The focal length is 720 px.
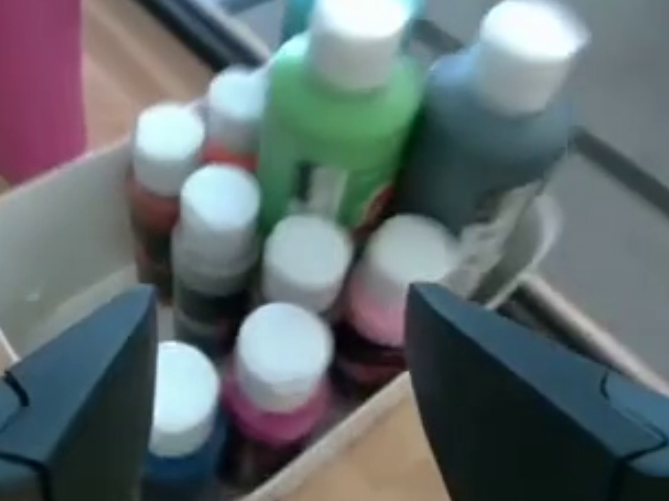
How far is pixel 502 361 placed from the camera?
0.277 feet

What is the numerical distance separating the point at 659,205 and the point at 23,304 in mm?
1548

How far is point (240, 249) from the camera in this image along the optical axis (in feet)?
0.812

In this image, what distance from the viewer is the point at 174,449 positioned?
200 millimetres

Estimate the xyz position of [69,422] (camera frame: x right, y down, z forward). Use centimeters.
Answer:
(-2.4, 1.6, 6.3)

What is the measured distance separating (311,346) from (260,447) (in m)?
0.046

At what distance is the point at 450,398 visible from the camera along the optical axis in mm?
98

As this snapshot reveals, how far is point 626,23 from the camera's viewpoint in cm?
198.0

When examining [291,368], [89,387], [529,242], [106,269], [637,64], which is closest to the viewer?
[89,387]

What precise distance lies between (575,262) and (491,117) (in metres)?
1.327

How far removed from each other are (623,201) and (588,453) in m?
1.637

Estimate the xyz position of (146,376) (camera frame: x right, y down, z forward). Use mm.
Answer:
(-24, 16, 90)

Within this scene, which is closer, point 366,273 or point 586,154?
point 366,273

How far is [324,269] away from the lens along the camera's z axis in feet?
0.755

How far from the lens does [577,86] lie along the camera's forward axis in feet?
5.917

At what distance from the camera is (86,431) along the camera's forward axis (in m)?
0.066

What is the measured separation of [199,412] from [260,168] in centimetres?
9.3

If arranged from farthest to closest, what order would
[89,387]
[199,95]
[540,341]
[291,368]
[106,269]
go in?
[199,95] > [106,269] > [291,368] > [540,341] > [89,387]

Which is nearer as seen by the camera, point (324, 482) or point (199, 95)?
point (324, 482)

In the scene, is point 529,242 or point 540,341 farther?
point 529,242

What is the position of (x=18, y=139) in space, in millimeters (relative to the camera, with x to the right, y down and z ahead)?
(-155, -54, 333)

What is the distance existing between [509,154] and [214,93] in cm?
11.2

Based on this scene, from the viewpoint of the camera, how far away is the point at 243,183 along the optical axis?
0.244 metres
